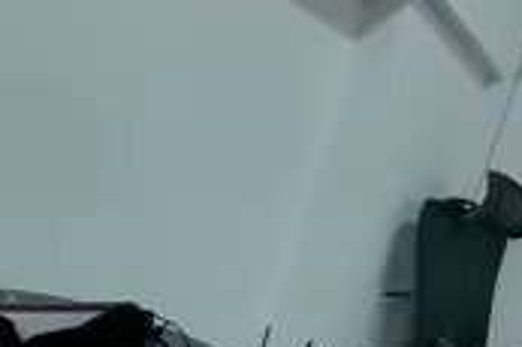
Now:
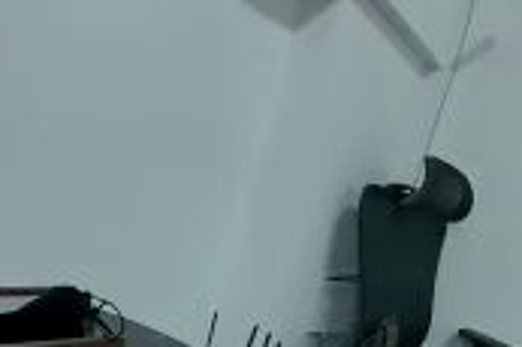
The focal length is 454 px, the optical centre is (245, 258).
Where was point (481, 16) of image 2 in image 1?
out of view
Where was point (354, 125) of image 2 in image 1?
[415, 137]
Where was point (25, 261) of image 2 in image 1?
[85, 273]
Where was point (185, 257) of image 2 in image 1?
[241, 270]
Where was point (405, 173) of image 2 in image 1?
[466, 187]
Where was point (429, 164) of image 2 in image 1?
[492, 179]
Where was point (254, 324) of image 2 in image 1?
[308, 339]
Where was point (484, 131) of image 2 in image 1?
out of view
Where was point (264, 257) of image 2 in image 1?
[320, 272]
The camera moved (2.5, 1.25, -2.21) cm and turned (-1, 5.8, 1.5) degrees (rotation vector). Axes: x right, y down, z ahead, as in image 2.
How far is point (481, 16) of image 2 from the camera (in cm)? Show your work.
In image 1: out of view, so can't triangulate
Depth ≈ 136.2 cm
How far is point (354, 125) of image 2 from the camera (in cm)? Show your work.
In image 1: (415, 137)
Lens distortion: too large to triangulate
Depth ≈ 121.2 cm
